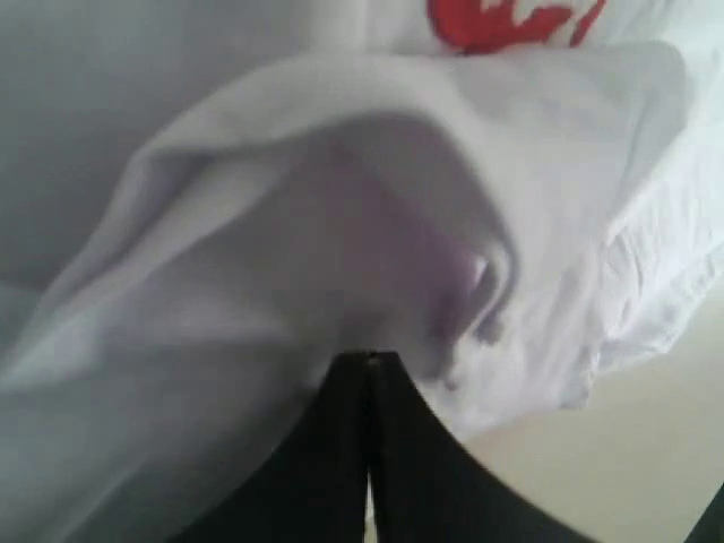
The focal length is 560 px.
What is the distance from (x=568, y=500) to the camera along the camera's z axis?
1.043ft

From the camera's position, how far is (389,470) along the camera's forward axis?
0.074 m

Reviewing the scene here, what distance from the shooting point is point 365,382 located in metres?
0.101

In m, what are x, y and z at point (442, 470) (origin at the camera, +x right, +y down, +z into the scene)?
(0.011, 0.029, 0.073)

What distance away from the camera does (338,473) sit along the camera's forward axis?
73 mm

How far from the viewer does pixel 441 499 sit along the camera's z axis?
2.61 inches

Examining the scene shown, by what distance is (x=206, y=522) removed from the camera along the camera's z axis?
0.204 ft

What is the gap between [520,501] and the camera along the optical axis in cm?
6.6

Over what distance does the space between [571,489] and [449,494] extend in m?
0.294

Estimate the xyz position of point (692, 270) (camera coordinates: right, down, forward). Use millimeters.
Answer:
(223, 16, 377)

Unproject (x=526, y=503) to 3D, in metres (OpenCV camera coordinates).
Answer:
(0.020, 0.030, 0.066)

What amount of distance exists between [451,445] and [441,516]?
0.019 meters

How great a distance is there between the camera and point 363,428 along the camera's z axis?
96mm

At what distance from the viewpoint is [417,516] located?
6.2cm
